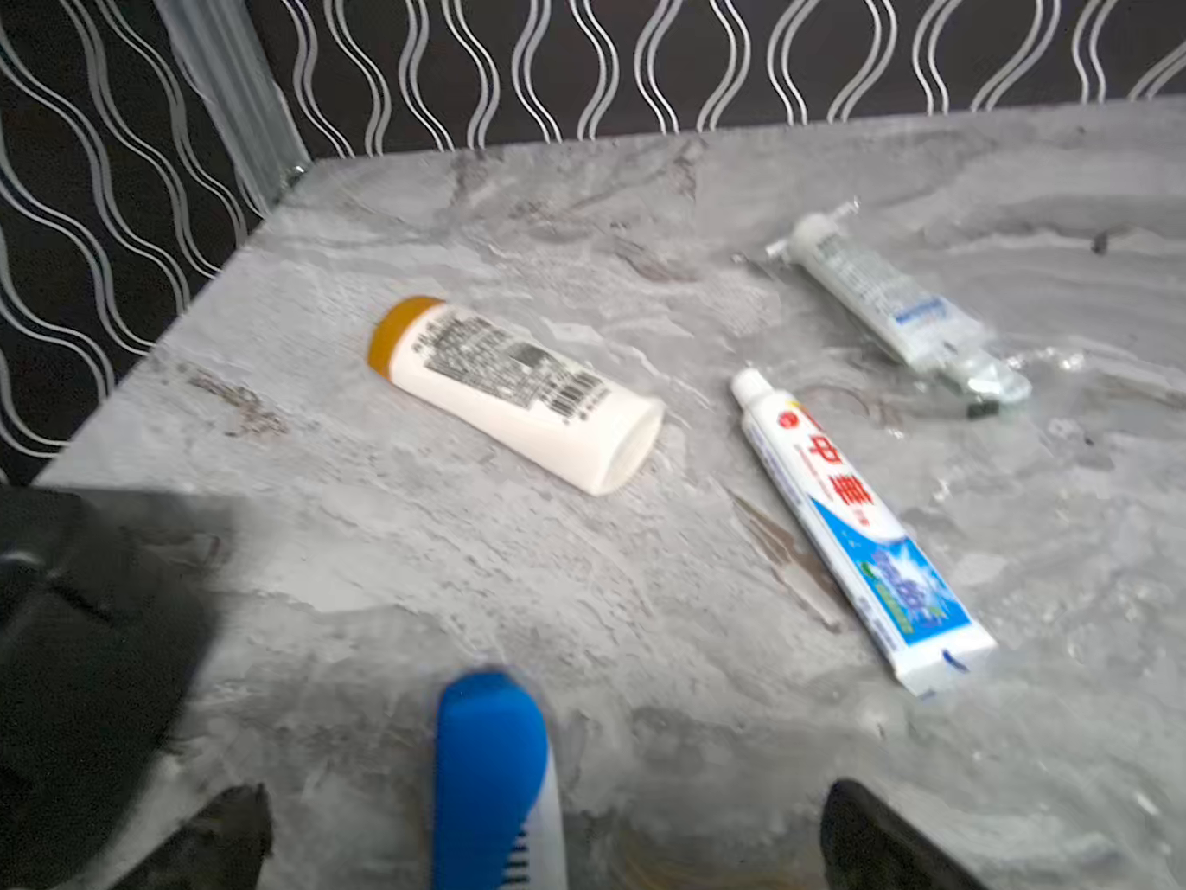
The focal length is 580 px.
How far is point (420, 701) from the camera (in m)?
0.15
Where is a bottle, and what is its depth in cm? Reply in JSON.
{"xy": [570, 419], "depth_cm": 18.4}
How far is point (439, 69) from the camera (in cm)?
39.2
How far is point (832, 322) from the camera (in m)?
0.23
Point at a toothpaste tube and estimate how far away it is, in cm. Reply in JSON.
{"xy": [922, 629], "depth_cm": 14.4}
